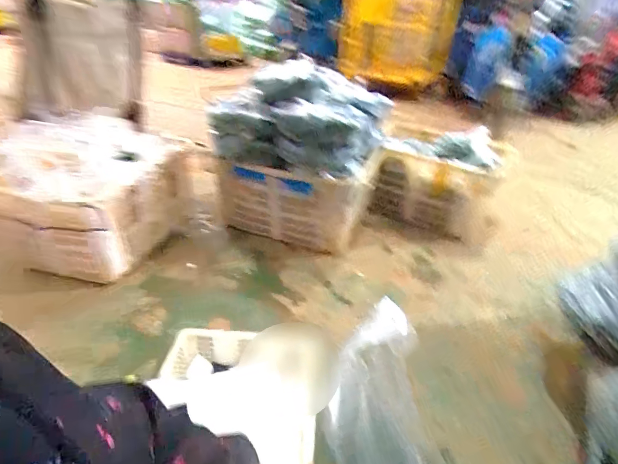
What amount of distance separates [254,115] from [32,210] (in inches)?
30.02

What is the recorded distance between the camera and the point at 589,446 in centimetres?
75.1

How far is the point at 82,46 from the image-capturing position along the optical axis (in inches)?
57.68

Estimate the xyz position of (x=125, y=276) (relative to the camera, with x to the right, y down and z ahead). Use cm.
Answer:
(-67.7, 16.3, 139.1)

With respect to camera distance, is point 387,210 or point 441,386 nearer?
point 441,386

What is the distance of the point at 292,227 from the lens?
5.205ft

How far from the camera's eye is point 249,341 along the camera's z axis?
1.001 meters

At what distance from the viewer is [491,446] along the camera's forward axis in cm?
109.0

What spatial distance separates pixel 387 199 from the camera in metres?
1.772

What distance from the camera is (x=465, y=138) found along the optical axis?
6.227ft

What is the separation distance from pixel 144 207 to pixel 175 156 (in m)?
0.218

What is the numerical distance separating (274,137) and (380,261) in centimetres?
69.1

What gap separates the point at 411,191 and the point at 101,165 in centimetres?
125.8

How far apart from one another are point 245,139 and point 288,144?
0.170 m

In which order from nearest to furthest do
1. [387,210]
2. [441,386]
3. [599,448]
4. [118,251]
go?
[599,448] → [441,386] → [118,251] → [387,210]

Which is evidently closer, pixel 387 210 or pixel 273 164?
pixel 273 164

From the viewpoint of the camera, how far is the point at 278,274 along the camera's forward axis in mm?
1429

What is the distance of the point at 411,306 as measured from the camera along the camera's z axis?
4.951 ft

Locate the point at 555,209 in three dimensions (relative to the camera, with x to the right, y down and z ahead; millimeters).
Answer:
(1450, -129, 2219)

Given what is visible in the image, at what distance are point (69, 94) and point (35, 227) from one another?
0.924 meters

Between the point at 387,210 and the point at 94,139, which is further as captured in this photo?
the point at 387,210

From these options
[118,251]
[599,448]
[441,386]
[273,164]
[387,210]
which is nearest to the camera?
[599,448]

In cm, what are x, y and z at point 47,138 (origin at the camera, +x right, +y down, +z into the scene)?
(-80.3, -28.7, 116.1)
